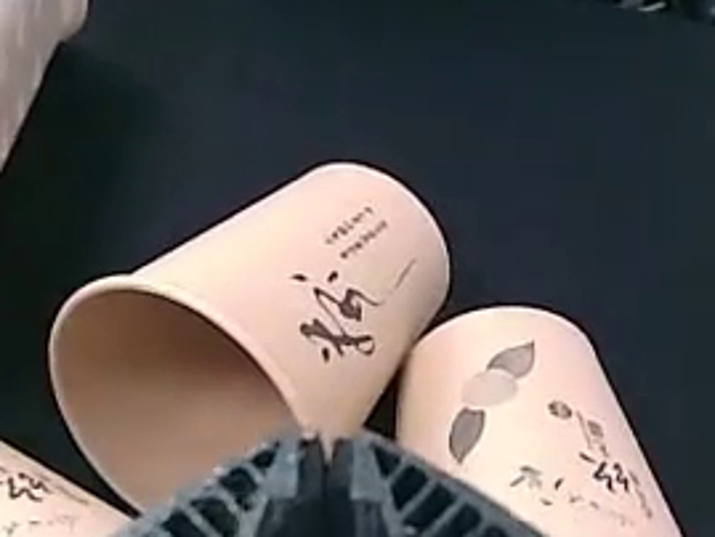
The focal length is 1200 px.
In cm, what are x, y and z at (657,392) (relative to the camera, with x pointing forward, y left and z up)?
(32.9, -8.3, -3.4)

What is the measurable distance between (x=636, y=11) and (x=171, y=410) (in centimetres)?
25.0

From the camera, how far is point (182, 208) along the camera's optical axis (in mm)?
353

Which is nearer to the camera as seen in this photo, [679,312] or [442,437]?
[442,437]

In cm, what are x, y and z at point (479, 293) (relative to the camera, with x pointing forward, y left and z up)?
(34.5, -3.5, -0.7)

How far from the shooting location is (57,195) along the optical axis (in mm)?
350

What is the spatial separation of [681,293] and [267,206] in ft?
0.460

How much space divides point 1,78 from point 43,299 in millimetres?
59

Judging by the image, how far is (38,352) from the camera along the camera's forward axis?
1.035ft

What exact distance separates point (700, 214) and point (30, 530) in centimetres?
24.3

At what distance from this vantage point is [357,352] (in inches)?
10.13

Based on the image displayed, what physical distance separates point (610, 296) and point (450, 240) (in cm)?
5.0

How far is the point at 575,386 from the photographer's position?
25.7cm

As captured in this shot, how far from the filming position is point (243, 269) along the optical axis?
24.8 cm

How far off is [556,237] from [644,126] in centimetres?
6.4

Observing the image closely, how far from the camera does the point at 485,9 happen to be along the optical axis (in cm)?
42.9

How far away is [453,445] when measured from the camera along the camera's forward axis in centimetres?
24.6

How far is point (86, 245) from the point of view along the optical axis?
339 mm

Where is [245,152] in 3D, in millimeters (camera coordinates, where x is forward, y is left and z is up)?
(370, 34, 35)

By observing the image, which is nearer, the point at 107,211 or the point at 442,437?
the point at 442,437
